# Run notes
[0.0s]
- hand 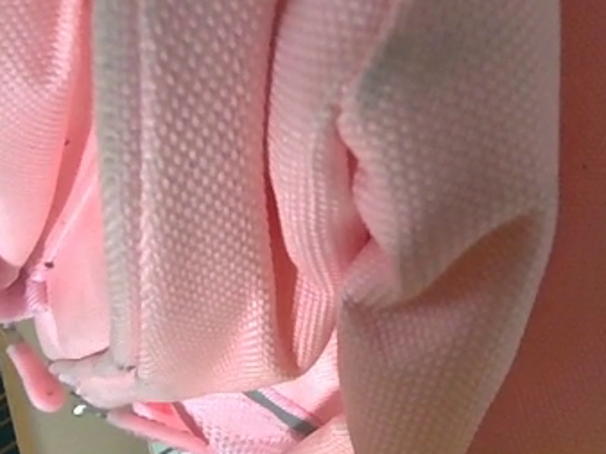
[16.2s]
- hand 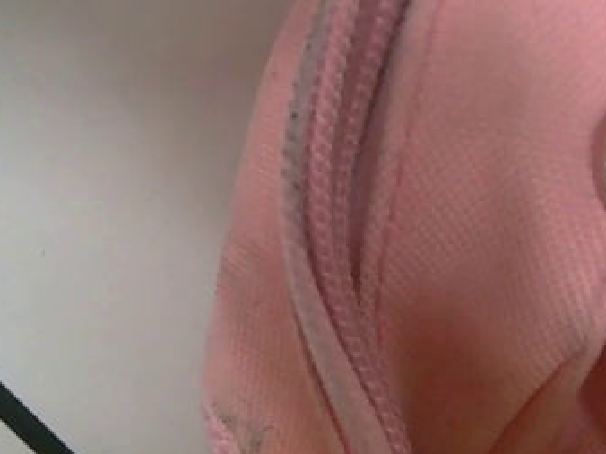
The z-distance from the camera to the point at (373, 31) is 8.1 cm.
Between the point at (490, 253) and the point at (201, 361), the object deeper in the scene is the point at (201, 361).
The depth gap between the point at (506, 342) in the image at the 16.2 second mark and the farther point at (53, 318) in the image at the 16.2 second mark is 4.4 cm.
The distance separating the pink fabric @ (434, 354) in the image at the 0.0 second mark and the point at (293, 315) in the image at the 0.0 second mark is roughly 2.0 cm.
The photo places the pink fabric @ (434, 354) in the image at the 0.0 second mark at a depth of 6.4 cm.
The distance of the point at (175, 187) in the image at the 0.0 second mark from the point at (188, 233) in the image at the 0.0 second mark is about 0.5 cm.
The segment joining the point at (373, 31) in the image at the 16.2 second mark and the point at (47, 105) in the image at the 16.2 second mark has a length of 7.6 cm.
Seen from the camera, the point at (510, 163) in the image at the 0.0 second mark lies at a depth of 6.1 cm.
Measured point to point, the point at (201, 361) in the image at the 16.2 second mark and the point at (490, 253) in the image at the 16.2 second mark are 7.1 cm apart.
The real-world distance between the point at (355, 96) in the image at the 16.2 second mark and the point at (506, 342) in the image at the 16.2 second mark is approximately 3.4 cm.
